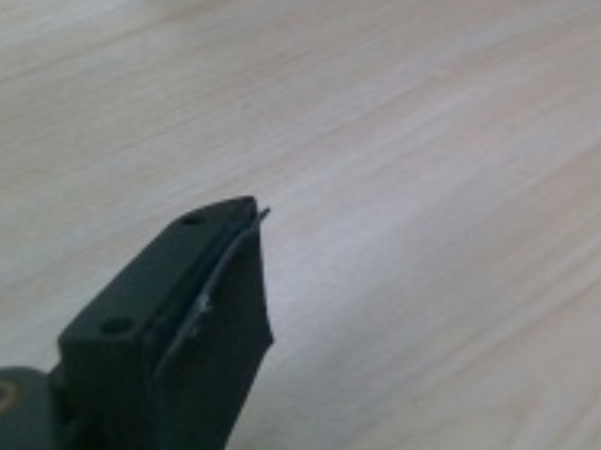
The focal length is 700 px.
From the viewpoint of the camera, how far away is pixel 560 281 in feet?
0.507

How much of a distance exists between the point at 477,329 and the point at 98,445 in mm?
94

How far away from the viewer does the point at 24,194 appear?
152mm

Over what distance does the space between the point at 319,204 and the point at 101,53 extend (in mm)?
62

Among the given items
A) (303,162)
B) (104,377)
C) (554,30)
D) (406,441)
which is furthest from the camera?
(554,30)

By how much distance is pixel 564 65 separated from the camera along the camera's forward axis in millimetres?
184

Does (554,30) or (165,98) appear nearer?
(165,98)

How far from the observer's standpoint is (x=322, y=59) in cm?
17.5

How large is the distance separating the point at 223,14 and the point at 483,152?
73 millimetres

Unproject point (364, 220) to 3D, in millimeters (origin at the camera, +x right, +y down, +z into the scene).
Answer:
(15, -1, 157)

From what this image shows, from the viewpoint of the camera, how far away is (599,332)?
0.491ft

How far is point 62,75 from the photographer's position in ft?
0.541

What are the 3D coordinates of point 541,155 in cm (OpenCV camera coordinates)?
(6.1, -1.7, 16.9)

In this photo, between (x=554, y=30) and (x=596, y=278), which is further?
(x=554, y=30)

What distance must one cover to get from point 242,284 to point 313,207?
0.066 meters

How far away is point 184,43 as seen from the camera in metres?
0.173

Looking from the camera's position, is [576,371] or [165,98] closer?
[576,371]

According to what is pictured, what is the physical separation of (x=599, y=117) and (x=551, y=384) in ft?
0.252

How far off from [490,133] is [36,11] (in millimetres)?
110

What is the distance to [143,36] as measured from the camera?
172 mm

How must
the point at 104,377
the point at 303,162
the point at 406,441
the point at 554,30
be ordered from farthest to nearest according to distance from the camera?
the point at 554,30, the point at 303,162, the point at 406,441, the point at 104,377

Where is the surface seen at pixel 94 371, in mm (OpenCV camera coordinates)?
(-19, 14, 70)

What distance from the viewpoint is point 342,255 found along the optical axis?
152mm
